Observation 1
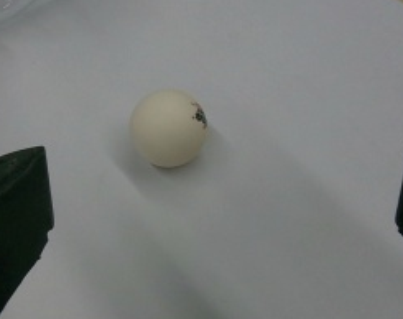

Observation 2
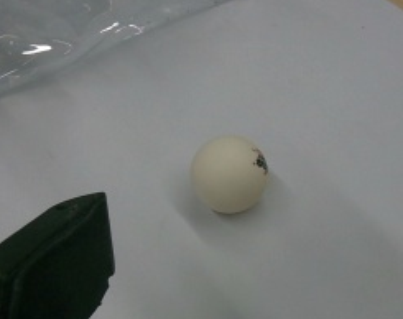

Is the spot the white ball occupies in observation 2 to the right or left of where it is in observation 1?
Right.
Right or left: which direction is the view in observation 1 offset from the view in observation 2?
Right.
